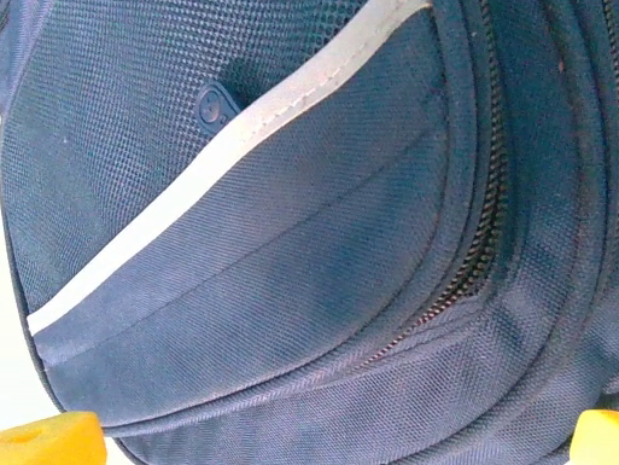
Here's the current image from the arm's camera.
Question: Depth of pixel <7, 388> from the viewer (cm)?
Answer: Depth: 53.5cm.

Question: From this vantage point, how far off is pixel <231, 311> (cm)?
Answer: Somewhere near 12.5cm.

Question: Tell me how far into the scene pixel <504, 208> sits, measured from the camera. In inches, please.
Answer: About 3.6in.

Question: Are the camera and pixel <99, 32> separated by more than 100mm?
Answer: Yes

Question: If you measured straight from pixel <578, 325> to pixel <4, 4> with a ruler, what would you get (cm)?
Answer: The distance is about 29.3cm.

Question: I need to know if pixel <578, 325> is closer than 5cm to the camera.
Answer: No

